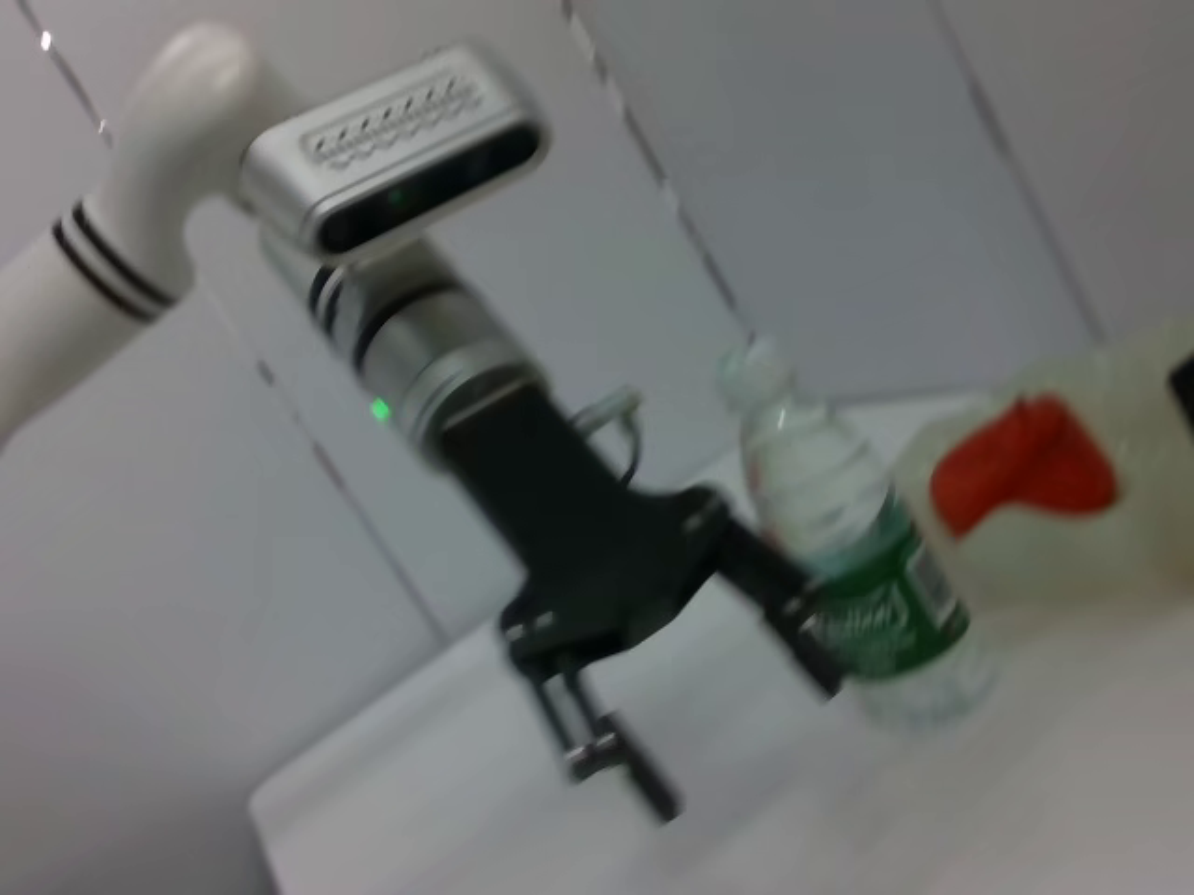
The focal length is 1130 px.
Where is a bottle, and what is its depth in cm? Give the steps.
Position in the image: (892, 623)
Edge pixels: (737, 353), (947, 720)
Size in the image = sqrt((947 - 737)^2 + (720 - 353)^2) = 423 px
Actual size ≈ 17.9 cm
Distance = focal length * actual size / size in the image = 1130 * 17.9 / 423 = 47.8 cm
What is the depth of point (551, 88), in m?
1.03
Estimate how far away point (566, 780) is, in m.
0.63
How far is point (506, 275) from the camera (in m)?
1.03
